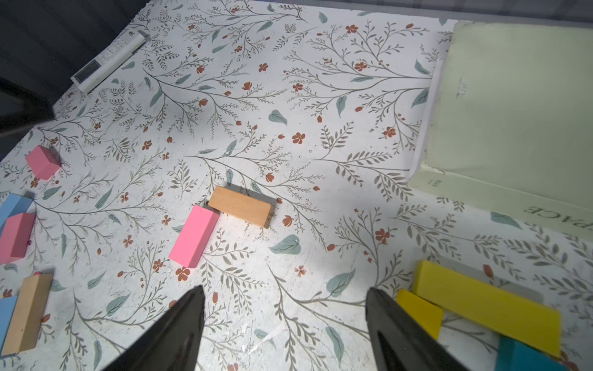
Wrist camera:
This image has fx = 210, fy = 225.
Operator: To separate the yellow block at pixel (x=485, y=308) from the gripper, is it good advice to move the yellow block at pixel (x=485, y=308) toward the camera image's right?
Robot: yes
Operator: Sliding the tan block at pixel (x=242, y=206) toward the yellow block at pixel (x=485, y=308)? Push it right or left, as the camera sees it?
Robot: right
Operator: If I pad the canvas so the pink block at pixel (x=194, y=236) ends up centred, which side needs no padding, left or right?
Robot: right
